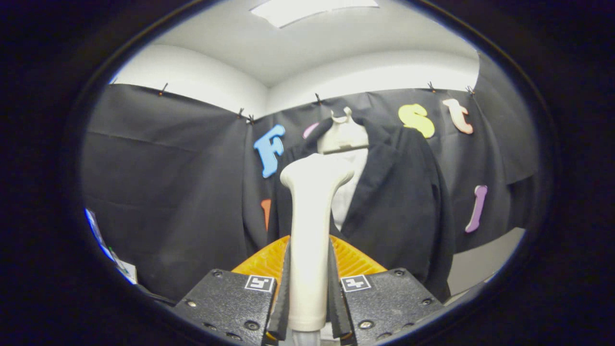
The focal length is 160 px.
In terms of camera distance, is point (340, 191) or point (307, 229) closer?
point (307, 229)

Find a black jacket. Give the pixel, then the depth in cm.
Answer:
(399, 202), 26.2 cm

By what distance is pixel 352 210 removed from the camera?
29.0cm

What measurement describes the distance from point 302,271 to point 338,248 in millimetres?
38

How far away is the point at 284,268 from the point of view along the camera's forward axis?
85 mm

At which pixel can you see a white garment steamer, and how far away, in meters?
[309, 225], 0.121 meters

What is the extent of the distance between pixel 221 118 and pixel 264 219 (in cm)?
84.9

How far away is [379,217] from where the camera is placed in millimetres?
270

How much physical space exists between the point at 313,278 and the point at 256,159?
104.2cm

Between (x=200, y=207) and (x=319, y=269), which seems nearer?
(x=319, y=269)

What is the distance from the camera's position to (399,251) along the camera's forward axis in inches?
8.87

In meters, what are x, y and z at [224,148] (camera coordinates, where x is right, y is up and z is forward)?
(-0.582, 0.203, 0.900)

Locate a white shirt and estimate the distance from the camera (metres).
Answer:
(346, 192), 0.318 metres

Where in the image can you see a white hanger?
(343, 134)

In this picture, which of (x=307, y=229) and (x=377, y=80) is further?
(x=377, y=80)

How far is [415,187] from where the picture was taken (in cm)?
25.8

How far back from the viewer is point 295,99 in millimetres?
1528

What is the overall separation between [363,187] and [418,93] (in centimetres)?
91.1

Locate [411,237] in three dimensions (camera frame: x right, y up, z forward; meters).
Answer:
(0.190, -0.138, 0.227)

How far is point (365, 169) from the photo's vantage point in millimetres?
295

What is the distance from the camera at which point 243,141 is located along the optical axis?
1069 millimetres
